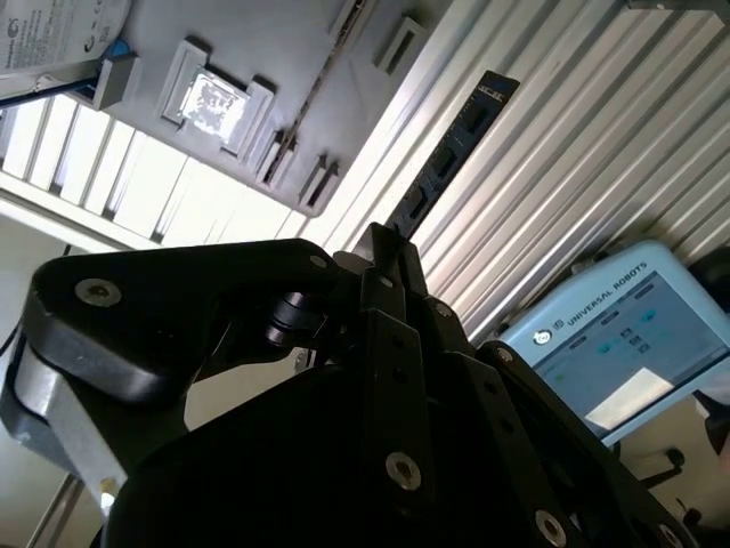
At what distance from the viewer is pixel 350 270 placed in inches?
4.90

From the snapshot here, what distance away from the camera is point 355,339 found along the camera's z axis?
0.096 meters

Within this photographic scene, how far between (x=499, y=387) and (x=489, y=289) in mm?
333

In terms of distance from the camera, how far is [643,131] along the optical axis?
1.144 ft

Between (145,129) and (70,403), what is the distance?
0.978 feet

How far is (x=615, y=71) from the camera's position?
0.324m

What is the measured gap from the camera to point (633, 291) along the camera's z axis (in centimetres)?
39.0

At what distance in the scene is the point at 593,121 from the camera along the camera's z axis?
342 mm

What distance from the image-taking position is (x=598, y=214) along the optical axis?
15.11 inches

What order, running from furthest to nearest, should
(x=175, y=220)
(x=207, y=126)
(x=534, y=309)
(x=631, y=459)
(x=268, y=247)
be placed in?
(x=631, y=459)
(x=534, y=309)
(x=175, y=220)
(x=207, y=126)
(x=268, y=247)

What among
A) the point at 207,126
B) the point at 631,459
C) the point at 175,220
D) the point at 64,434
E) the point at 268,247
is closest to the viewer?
the point at 64,434

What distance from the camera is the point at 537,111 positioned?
1.099 ft

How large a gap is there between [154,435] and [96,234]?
1.171 ft

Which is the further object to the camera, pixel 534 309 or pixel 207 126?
pixel 534 309

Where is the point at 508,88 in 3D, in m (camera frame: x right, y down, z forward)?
(0.042, -0.054, 0.132)

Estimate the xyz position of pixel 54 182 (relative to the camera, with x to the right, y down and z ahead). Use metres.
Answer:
(-0.234, -0.069, 0.338)

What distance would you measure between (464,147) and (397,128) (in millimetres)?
206

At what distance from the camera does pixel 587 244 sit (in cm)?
39.9

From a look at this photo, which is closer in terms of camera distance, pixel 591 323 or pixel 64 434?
pixel 64 434

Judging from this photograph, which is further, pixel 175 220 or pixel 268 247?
pixel 175 220

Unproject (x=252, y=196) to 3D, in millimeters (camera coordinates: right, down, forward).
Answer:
(-87, -60, 354)

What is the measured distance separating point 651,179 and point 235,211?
0.343 m

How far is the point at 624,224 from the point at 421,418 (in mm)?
390
